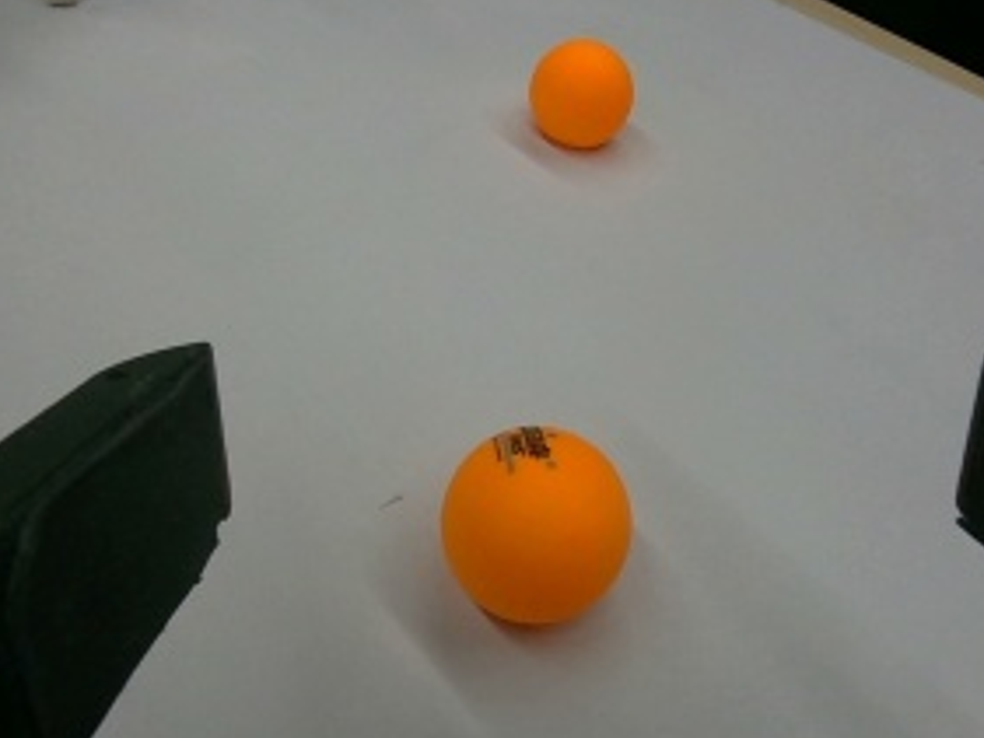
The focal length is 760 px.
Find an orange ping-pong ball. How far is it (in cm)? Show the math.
Location: (537, 508)
Opposite edges: (537, 428), (537, 624)
Size in pixels = 624 - 428 = 196 px
Physical size ≈ 3.8 cm
Distance from the camera = focal length * physical size / size in pixels = 760 * 3.8 / 196 = 14.7 cm
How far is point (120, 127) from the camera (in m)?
0.261
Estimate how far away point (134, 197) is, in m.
0.238
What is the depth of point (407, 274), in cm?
23.5
